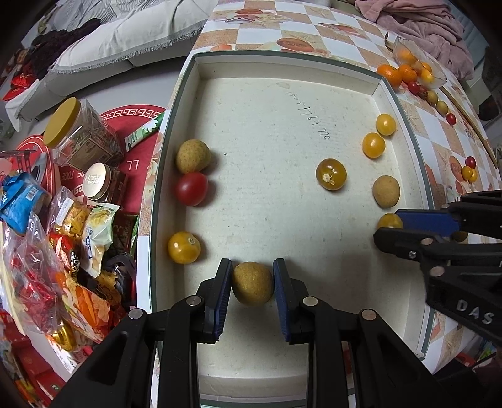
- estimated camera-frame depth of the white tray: 5 inches
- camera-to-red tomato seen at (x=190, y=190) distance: 5 inches
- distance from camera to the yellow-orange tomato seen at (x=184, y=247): 4 inches
